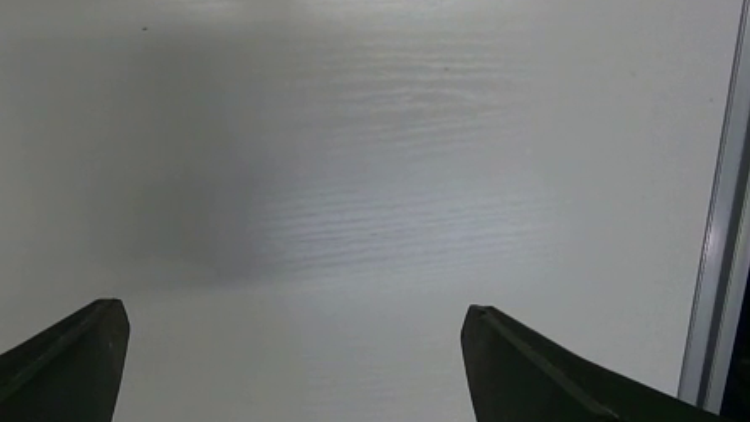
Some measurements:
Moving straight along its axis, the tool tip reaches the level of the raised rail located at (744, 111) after 5 inches.
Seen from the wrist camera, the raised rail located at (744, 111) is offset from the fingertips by 7 inches to the right.
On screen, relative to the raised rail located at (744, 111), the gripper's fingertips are lower.
